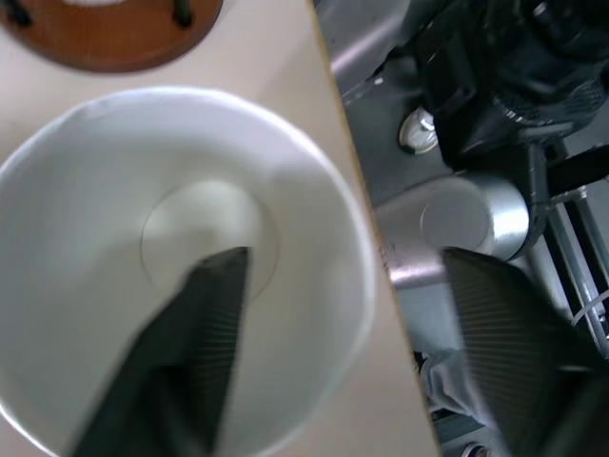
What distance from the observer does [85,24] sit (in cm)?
16.3

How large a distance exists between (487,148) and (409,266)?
12.2 cm

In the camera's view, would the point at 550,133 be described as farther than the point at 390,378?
Yes

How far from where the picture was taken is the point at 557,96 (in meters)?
0.248

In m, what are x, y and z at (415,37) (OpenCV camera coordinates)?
(0.093, -0.161, 0.311)

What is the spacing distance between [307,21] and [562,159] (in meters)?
0.260

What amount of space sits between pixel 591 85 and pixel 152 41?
28.6cm

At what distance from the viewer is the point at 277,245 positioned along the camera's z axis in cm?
15.8

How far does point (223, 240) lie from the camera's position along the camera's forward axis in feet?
0.513

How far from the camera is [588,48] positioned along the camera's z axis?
0.207m

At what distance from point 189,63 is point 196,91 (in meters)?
0.107

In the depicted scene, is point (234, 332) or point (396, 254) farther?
point (396, 254)

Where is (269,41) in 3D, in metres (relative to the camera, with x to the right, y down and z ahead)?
(-0.017, -0.093, 0.185)

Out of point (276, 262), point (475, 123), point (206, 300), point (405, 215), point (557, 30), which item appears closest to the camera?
point (206, 300)

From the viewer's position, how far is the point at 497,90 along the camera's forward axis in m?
0.246

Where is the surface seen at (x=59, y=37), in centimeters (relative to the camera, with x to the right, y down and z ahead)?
(-10.6, -8.3, 16.0)

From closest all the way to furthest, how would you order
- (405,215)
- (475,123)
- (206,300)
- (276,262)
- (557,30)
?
1. (206,300)
2. (276,262)
3. (557,30)
4. (475,123)
5. (405,215)

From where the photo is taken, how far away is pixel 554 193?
32.1 cm

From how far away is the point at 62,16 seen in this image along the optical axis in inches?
6.36

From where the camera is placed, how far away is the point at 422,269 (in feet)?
1.130

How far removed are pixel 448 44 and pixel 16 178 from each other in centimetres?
26.9

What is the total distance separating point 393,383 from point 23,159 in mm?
154

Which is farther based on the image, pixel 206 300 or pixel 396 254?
pixel 396 254
